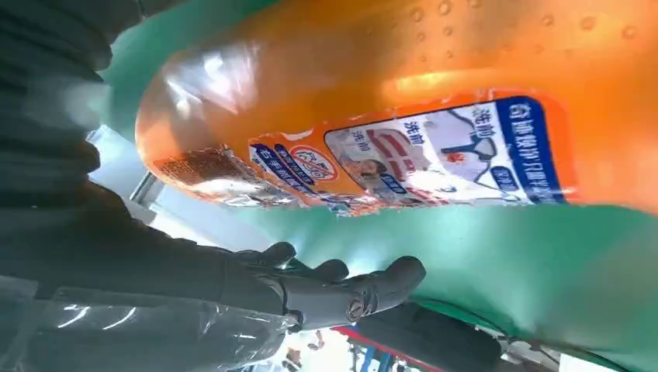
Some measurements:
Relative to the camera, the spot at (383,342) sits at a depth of 71 centimeters.
